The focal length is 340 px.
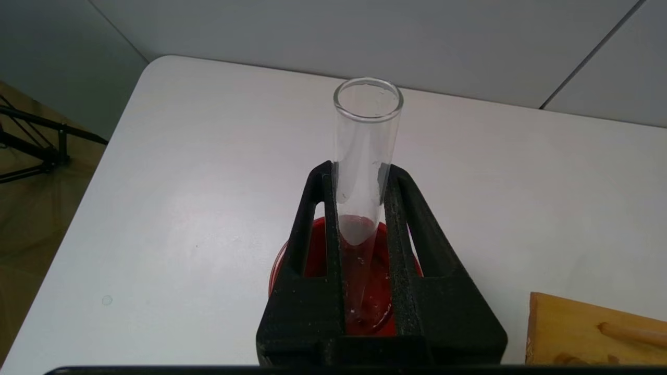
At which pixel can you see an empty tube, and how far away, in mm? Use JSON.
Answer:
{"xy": [367, 135], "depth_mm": 100}

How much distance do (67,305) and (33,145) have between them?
122.6 cm

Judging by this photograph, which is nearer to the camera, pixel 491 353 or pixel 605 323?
pixel 491 353

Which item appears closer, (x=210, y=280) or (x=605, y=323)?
(x=605, y=323)

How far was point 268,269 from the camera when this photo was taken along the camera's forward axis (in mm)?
275

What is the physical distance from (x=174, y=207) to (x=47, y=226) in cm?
121.6

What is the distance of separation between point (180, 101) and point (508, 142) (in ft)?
1.024

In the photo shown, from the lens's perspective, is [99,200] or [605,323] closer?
[605,323]

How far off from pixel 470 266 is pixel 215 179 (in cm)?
22.8

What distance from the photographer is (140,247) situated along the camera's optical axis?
0.292 meters

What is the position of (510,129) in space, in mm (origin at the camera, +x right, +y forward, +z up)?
(157, 290, 48)

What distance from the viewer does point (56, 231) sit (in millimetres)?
1152

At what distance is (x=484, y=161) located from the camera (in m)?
0.284

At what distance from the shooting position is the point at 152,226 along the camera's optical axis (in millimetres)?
297

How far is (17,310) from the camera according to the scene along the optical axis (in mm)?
1079

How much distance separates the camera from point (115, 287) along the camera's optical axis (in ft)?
0.928

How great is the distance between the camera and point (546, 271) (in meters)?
0.252

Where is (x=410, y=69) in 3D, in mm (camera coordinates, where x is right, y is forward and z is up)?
(69, 287, 99)
